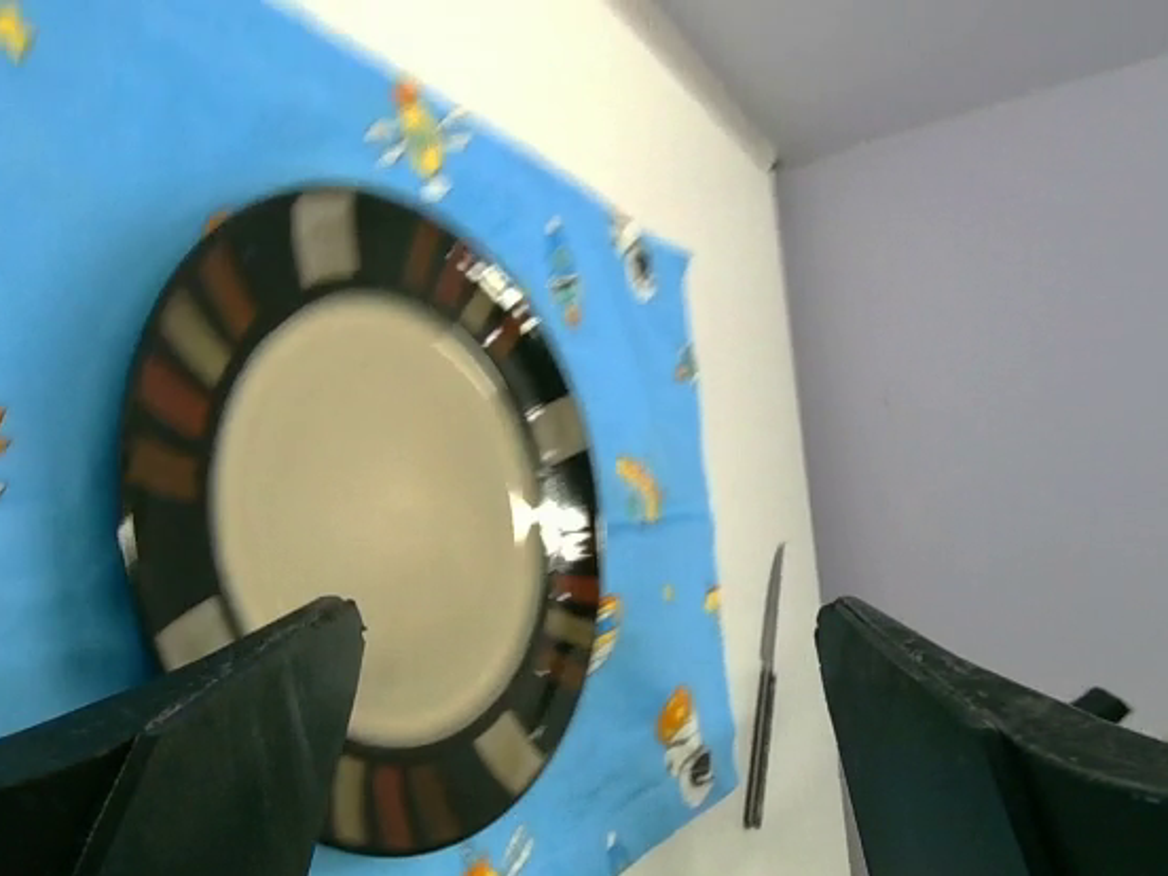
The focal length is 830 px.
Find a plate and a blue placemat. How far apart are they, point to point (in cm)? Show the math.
Plate: at (354, 417), depth ≈ 27.7 cm
Blue placemat: at (104, 125), depth ≈ 22.0 cm
Offset in the image plane ≈ 8.7 cm
Depth offset = 27.7 − 22.0 = 5.7 cm
Straight-line distance = √(offset in the image plane² + depth offset²) = √(8.7² + 5.7²) = 10.4 cm
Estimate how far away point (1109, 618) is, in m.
0.706
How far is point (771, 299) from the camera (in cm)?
73.9
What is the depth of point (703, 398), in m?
0.577
